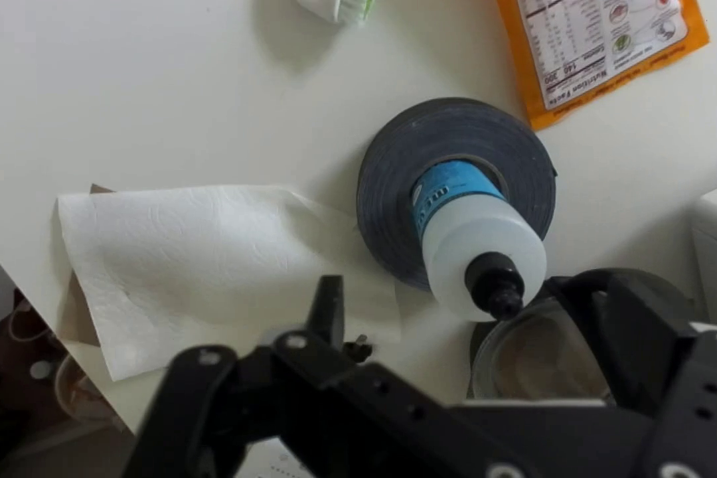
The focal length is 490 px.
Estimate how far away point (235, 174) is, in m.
0.41
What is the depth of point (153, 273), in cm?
42.8
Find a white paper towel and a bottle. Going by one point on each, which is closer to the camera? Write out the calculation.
White paper towel: pixel (200, 261), depth ~ 41.9 cm
Bottle: pixel (483, 247), depth ~ 24.3 cm
Compare the depths: 24.3 < 41.9
Closer: bottle
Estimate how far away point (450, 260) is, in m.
0.25
